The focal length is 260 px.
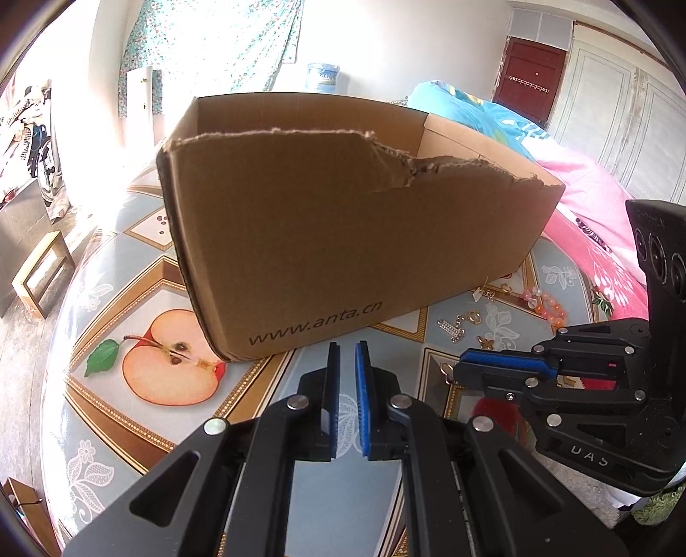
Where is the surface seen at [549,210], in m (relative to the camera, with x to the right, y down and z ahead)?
(0.178, -0.067, 0.168)

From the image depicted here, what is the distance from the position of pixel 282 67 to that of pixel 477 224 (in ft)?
6.37

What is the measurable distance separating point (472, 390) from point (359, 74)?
2171 millimetres

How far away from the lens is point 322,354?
13.6 cm

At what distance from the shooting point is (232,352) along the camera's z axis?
0.11 m

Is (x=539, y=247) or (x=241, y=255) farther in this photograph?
(x=539, y=247)

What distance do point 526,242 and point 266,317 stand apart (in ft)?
0.71

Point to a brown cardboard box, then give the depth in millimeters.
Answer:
[343, 223], 86 millimeters

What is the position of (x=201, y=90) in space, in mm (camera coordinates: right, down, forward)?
(-942, -1319, 1188)

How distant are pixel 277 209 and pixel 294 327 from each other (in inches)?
2.49

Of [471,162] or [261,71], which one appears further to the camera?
[261,71]

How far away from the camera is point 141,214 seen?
0.624 feet

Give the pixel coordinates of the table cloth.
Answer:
(107, 428)

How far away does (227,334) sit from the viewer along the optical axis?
0.10 meters

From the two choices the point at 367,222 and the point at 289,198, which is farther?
the point at 367,222

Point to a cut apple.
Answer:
[171,360]

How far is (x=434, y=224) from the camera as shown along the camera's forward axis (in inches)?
4.29

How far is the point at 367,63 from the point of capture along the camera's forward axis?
1452mm

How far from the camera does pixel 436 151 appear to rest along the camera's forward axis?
0.28 meters

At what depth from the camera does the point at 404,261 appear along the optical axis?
12.0 cm
